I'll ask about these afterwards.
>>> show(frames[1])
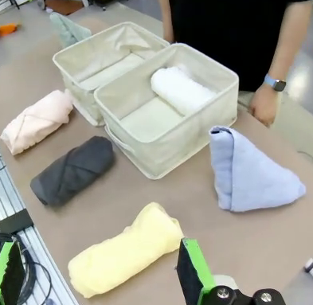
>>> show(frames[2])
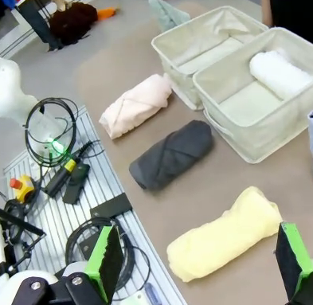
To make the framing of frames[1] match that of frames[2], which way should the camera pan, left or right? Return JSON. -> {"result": "left"}
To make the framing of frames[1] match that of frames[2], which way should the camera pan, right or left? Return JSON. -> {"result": "left"}
